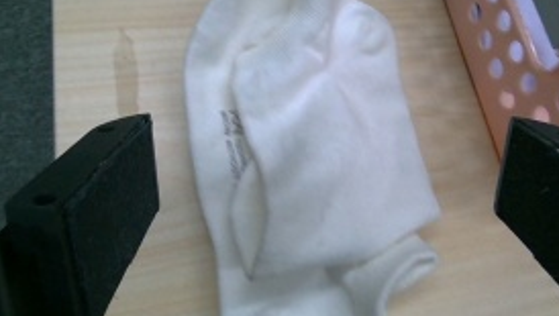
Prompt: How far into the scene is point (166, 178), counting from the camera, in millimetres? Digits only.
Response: 192

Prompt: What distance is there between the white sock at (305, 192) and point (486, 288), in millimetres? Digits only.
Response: 99

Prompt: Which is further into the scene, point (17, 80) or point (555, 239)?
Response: point (17, 80)

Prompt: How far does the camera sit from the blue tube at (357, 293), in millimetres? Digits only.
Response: Can't see any blue tube.

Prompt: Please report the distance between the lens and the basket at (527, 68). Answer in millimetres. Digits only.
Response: 176

